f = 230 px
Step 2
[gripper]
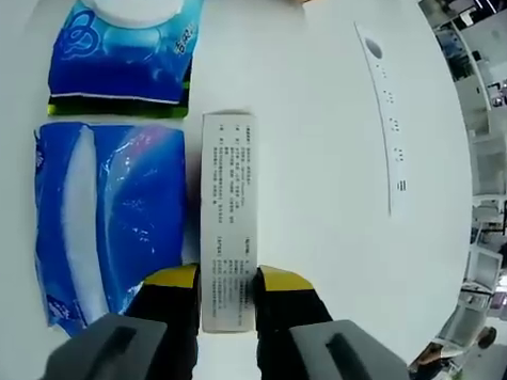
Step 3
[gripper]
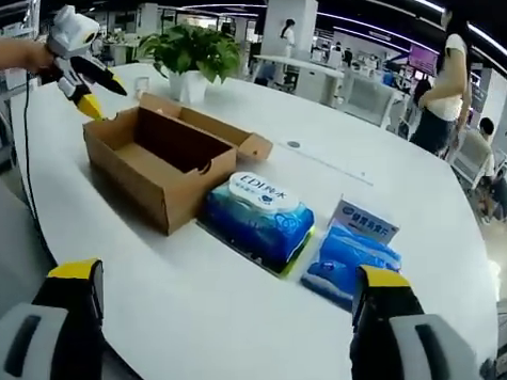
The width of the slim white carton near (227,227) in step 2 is 1.0 inches.
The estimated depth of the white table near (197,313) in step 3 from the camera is 8.5 inches.
